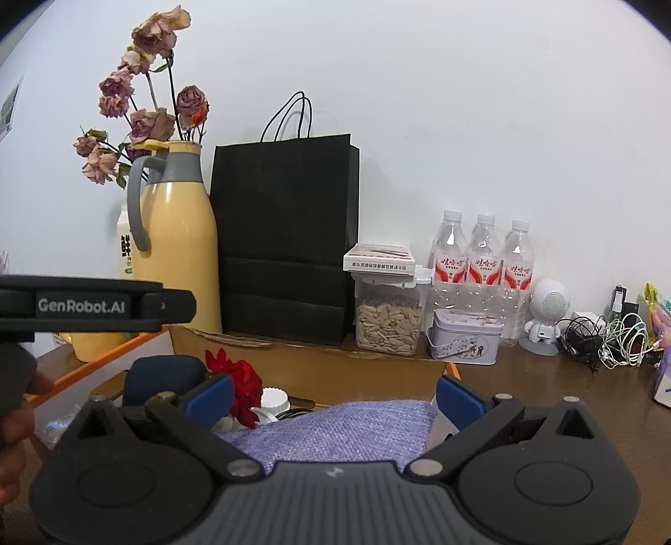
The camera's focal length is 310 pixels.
How much distance lies between the point at 170,512 and the point at 403,437, point to point? Answer in cm.
12.3 cm
At what distance from the camera does the white ribbed cap @ 275,400 appear? Answer in cm.
29.1 cm
Which is nearer to the camera, would you say: the open brown cardboard box @ 310,369 or the lilac knitted cloth @ 343,432?
the lilac knitted cloth
Could you check if the brown wooden table @ 545,385 is closer to the camera than 50 cm? Return a boolean.
true
Could you check which is nearer to the camera, the point at 455,118 or the point at 403,437?
the point at 403,437
I'd like the distance from the camera to the point at 170,512. Answer in cm.
3.9 cm
Distance of the point at 424,116 from the lens? Answer in cm.
47.4 cm
